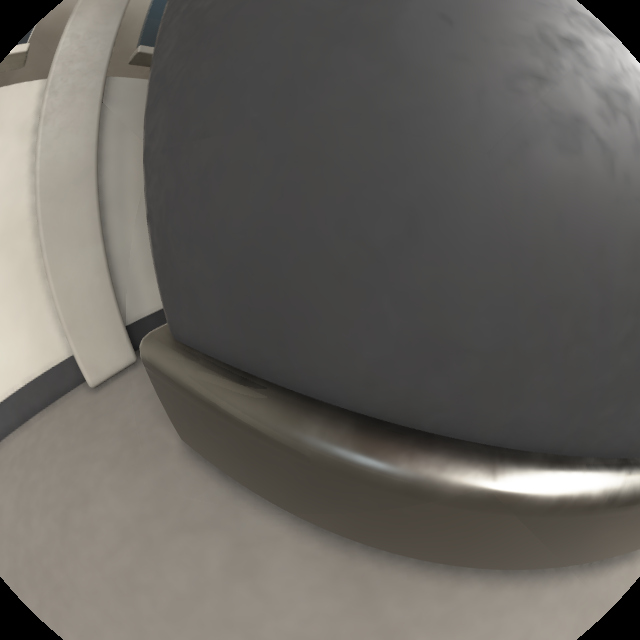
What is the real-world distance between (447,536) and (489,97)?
0.385 meters

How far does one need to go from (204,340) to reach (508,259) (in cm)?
33.2

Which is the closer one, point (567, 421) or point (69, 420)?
point (567, 421)

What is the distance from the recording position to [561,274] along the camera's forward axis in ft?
0.323

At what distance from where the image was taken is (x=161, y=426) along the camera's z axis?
0.525m

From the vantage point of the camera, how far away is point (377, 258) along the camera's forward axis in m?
0.157

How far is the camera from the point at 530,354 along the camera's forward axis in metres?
0.126

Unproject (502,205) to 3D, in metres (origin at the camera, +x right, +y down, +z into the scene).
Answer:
(0.106, -0.066, 0.105)

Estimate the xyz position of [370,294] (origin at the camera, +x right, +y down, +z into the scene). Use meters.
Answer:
(0.035, -0.018, 0.170)

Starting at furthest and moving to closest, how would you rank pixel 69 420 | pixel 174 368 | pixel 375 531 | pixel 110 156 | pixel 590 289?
pixel 110 156, pixel 69 420, pixel 174 368, pixel 375 531, pixel 590 289

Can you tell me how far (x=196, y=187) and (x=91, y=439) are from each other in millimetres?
737

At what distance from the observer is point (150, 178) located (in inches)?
9.41

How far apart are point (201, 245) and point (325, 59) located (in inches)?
8.33

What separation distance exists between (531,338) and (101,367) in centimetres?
107.0

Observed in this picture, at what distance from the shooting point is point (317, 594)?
212 mm

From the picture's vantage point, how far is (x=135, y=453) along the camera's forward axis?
1.411ft

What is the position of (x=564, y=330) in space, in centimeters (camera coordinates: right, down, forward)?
(16.3, 0.7, 10.7)

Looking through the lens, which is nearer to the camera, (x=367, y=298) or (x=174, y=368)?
(x=367, y=298)

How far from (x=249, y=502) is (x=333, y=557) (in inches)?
7.52

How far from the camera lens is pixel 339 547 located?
293 mm

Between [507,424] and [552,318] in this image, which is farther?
[507,424]

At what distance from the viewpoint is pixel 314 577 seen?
0.792 ft

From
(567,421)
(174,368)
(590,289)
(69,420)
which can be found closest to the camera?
(590,289)
